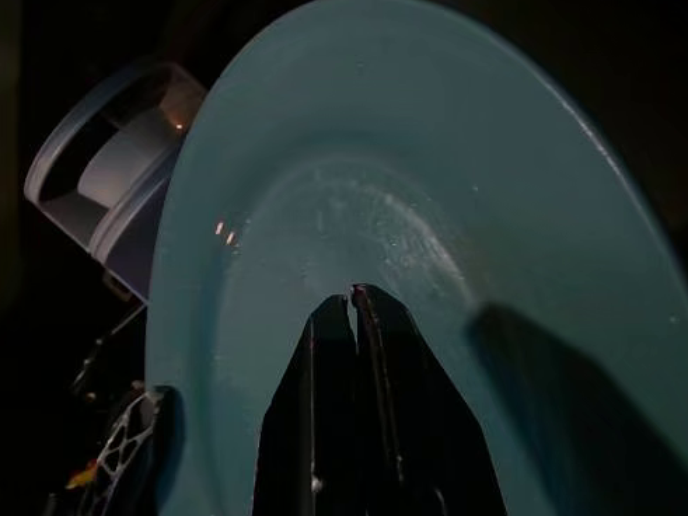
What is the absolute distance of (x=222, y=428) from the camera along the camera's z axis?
0.21 meters

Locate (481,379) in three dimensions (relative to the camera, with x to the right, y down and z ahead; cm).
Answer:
(2.7, 2.4, 11.7)

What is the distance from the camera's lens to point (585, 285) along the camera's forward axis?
0.302 ft

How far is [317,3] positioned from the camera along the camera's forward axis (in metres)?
0.14

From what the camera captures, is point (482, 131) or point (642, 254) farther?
point (482, 131)

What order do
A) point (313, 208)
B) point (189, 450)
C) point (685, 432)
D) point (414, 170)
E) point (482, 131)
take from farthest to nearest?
point (189, 450) > point (313, 208) > point (414, 170) > point (482, 131) > point (685, 432)

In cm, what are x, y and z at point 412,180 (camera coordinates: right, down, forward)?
(1.6, -1.9, 13.3)

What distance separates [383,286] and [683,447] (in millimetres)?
76

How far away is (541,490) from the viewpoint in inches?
4.06

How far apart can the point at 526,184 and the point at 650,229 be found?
2.3cm

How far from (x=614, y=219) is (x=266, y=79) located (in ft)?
0.36

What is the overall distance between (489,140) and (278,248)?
0.311 feet

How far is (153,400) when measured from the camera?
21.7 cm

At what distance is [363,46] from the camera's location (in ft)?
0.42

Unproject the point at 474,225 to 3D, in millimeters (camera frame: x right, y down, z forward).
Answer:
(26, -7, 117)

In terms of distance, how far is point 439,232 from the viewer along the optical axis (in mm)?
128

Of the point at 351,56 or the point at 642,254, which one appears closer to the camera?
the point at 642,254

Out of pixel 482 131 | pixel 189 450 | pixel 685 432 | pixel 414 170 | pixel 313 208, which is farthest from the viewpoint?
pixel 189 450

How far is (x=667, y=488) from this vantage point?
0.08 metres

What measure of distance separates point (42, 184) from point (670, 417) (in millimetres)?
569

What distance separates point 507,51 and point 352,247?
7.5cm

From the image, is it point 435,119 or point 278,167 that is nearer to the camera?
point 435,119

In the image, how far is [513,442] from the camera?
0.11 meters
